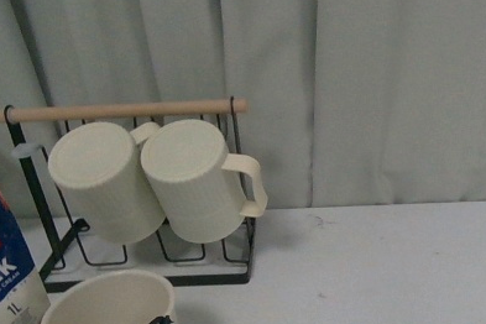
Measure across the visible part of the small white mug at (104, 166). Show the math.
Real span ≈ 11.4 cm
Opposite edges: (101, 123), (109, 240)
Span in the image = √((109 - 101)² + (240 - 123)²) = 117 px
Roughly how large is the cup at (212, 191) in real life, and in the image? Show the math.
Real span ≈ 11.7 cm
Opposite edges: (179, 121), (231, 231)
Span in the image = √((231 - 179)² + (231 - 121)²) = 122 px
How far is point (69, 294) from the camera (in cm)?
37.3
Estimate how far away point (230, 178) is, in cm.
44.4
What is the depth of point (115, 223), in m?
0.457
